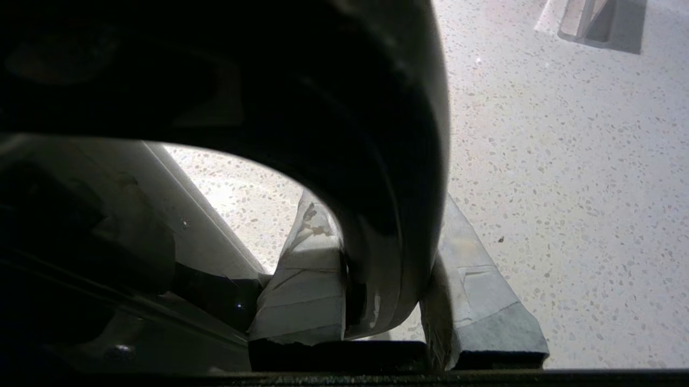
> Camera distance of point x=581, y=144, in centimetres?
25.2
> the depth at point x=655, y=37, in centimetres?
30.6
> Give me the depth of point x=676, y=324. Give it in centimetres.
19.0
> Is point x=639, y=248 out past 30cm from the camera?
no
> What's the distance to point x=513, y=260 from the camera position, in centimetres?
20.9
